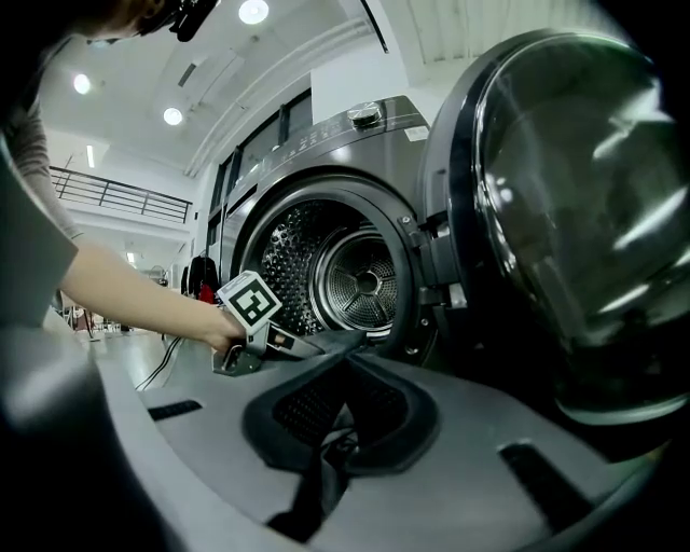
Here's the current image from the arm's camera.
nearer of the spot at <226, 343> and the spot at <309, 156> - the spot at <226, 343>
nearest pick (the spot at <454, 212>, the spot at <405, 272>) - the spot at <454, 212>
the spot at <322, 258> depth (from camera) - 30.8 in
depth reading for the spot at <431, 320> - 7.5 in
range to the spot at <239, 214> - 14.9 in
